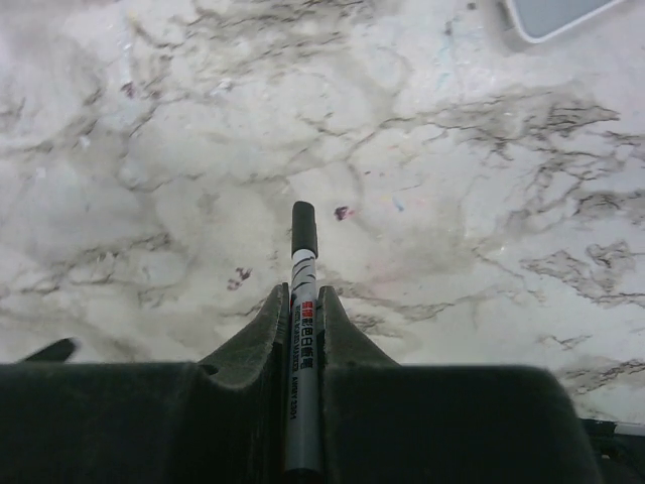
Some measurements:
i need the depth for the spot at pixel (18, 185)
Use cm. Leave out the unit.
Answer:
26.4
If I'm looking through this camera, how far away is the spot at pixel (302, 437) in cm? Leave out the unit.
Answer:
8.3
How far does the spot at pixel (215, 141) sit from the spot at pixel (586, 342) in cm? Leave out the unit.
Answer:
27.9
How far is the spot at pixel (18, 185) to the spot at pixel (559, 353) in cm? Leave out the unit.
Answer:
38.6
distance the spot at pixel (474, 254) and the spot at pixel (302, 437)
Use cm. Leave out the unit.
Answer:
20.1
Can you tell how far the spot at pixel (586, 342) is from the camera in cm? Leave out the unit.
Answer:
26.5
